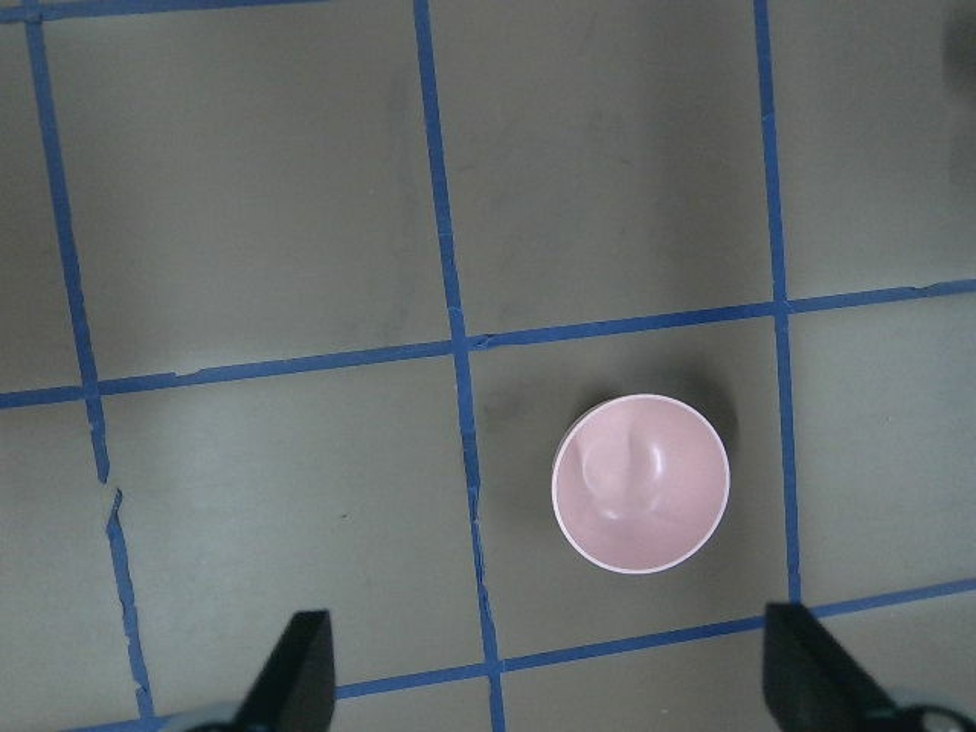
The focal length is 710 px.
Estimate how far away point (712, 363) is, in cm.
51.2
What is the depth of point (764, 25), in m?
0.491
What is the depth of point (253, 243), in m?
0.465
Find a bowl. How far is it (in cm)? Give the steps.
Location: (642, 464)
Edges: (641, 394), (641, 572)
Apparent size = 572 - 394 = 178 px
Actual size ≈ 11.9 cm
Distance from the camera = focal length * actual size / apparent size = 710 * 11.9 / 178 = 47.5 cm
